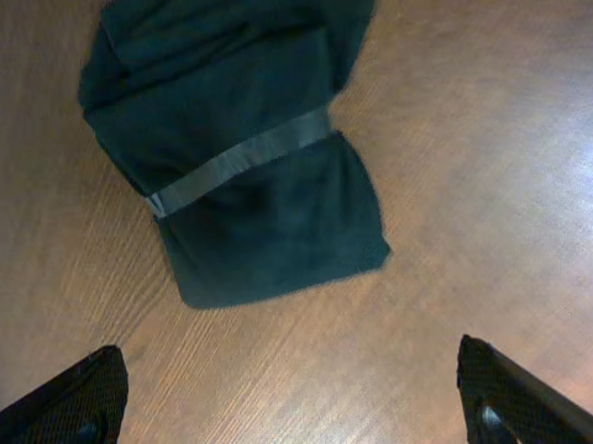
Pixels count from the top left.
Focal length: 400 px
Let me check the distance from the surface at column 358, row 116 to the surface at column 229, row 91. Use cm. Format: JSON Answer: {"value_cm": 6.7}
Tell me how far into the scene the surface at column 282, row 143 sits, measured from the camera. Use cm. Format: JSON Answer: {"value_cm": 21.1}
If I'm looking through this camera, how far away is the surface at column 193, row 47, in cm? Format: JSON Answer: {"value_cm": 20.4}
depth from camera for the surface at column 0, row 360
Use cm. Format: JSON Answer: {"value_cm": 30.4}
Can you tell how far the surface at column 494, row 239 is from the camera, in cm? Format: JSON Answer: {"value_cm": 21.1}
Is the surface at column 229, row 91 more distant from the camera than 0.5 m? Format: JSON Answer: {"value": false}
